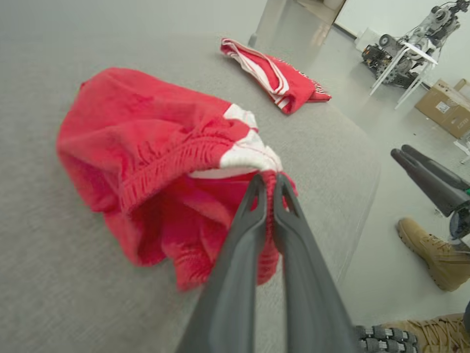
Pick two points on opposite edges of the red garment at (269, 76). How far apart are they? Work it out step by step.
True span ≈ 20.0 cm
Endpoints: (221, 45), (308, 102)
Span in the image = √((308 − 221)² + (102 − 45)²) = 104 px
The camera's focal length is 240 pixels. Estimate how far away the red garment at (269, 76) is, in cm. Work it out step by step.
Distance from the camera = focal length × true span ÷ span in the image = 240 × 20.0 ÷ 104 = 46.2 cm
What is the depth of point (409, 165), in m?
0.245
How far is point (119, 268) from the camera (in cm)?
16.4
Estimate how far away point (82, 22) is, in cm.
55.4
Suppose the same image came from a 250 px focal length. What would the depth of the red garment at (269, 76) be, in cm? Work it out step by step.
Distance from the camera = focal length × true span ÷ span in the image = 250 × 20.0 ÷ 104 = 48.1 cm
